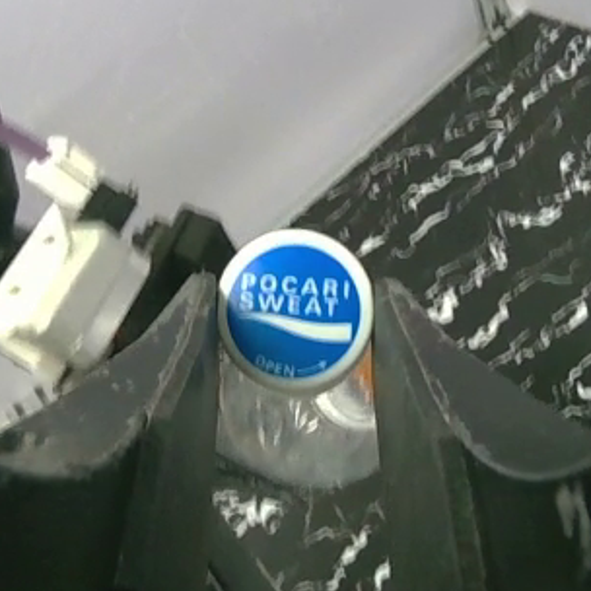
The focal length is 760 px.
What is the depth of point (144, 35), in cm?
78.9
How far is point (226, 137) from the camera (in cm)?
90.2
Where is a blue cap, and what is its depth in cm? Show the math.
Location: (294, 288)
Edge pixels: (295, 230), (295, 391)
Apparent size = 391 - 230 = 161 px
Actual size: about 2.8 cm
Depth = focal length * actual size / apparent size = 760 * 2.8 / 161 = 13.2 cm
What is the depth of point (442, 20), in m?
1.031
